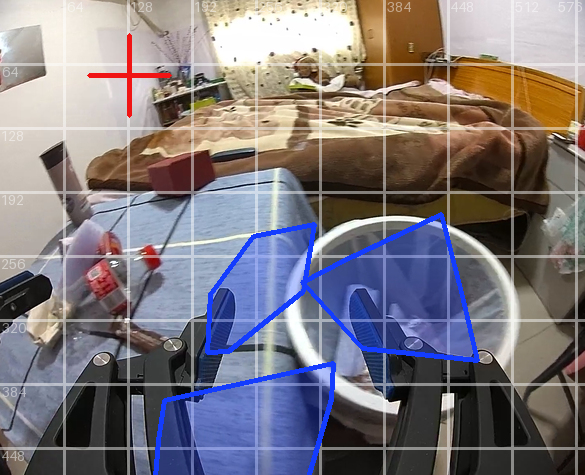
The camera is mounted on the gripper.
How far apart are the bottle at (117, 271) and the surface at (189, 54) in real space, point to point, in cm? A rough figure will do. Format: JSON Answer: {"value_cm": 280}
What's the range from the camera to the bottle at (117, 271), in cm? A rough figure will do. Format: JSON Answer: {"value_cm": 23}
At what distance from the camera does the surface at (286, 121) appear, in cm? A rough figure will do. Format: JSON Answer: {"value_cm": 94}
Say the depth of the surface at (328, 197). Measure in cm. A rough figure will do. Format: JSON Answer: {"value_cm": 65}
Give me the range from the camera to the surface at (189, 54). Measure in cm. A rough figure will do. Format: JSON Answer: {"value_cm": 202}
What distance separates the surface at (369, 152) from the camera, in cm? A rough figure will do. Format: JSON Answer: {"value_cm": 62}
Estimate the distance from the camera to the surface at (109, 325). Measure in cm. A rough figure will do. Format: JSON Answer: {"value_cm": 22}
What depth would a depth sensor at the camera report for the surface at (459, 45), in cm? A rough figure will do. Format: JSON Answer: {"value_cm": 119}
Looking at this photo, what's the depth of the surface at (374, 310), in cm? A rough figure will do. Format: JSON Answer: {"value_cm": 10}
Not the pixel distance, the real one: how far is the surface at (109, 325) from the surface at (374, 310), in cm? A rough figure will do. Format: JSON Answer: {"value_cm": 28}
